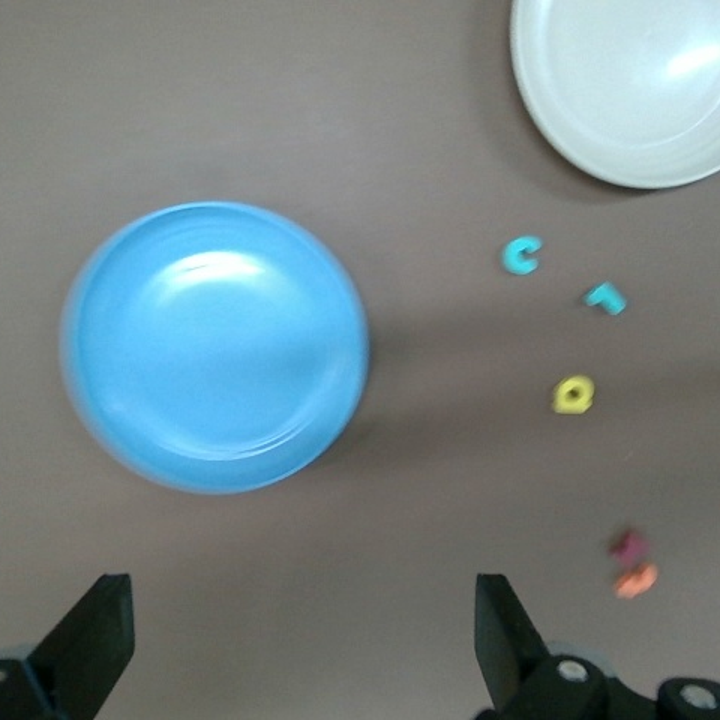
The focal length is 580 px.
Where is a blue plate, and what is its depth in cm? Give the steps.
Position in the image: (215, 329)
Edges: (214, 203), (214, 492)
Span in the image = 492 - 203 = 289 px
Physical span ~ 19.8 cm
Depth = focal length * physical span / span in the image = 580 * 19.8 / 289 = 39.7 cm
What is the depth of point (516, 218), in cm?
40.9
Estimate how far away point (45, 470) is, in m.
0.42
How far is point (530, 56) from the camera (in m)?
0.37
